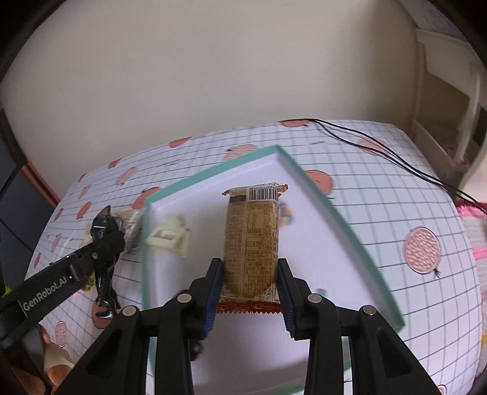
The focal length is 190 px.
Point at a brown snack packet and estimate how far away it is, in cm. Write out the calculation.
Pixel: (252, 237)
Edges: (224, 242), (278, 242)
Span in the image = 278 - 224 = 54 px
True span ~ 3.6 cm
Distance from the camera = focal length * true span / span in the image = 190 * 3.6 / 54 = 12.7 cm
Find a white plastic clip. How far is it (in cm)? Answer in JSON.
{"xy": [167, 238], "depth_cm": 21.3}
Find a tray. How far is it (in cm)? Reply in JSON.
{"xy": [320, 197], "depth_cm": 20.8}
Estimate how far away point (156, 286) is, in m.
0.200
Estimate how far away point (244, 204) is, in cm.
13.3
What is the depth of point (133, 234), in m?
0.244
